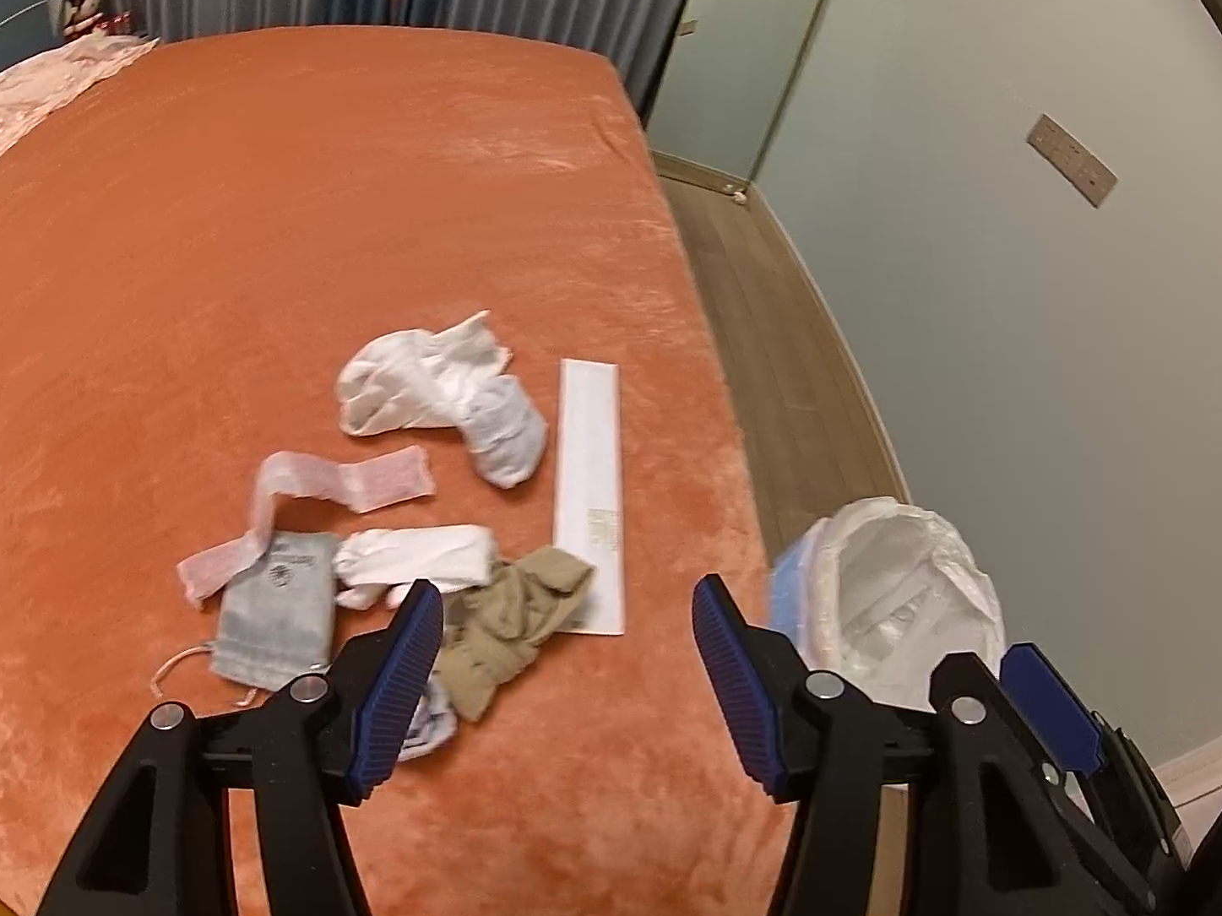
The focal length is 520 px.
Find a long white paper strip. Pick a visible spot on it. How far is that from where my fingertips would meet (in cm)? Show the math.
Where the fingertips would meet: pixel (563, 585), depth ≈ 13.1 cm
Long white paper strip: pixel (591, 491), depth ≈ 35.8 cm
Forward = object depth − fingertip depth = 35.8 − 13.1 = 22.7 cm
Right of the fingertips ≈ 1.9 cm
Down from the fingertips ≈ -0.5 cm
Distance = √(forward² + right² + down²) = √(22.7² + 1.9² + (-0.5)²) = 22.8 cm
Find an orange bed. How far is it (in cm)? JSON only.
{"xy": [224, 237], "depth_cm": 42.5}
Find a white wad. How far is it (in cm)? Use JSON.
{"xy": [420, 555], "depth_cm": 26.6}
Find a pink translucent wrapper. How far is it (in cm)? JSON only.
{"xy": [344, 482], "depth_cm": 31.5}
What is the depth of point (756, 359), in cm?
129.2
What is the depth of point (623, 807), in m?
0.245
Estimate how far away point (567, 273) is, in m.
0.491
